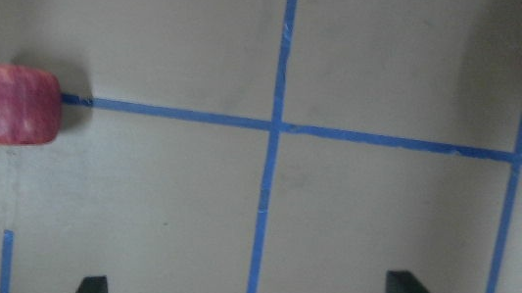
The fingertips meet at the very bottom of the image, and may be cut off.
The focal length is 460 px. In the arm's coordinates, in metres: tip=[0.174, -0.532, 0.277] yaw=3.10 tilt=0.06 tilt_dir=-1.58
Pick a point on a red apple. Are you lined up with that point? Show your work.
Red apple: pixel (14, 99)
Where the gripper would land: (224, 165)
Offset right in the image ≈ -0.172 m
Offset up in the image ≈ 0.068 m
Image right, in the arm's axes = (cos(yaw), sin(yaw)) = (cos(3.10), sin(3.10)) = (-0.999, 0.042)
Image up, in the arm's axes = (-sin(yaw), cos(yaw)) = (-0.042, -0.999)
Move = offset right × image right + offset up × image up = -0.172 × (-0.999, 0.042) + 0.068 × (-0.042, -0.999) = (0.169, -0.075) m
Goal = tip + move = (0.174, -0.532) + (0.169, -0.075) = (0.343, -0.607) m
Distance to move = √(0.169² + (-0.075)²) = 0.185 m
Lined up (within 0.02 m)? 0.185 ≥ 0.02, so no
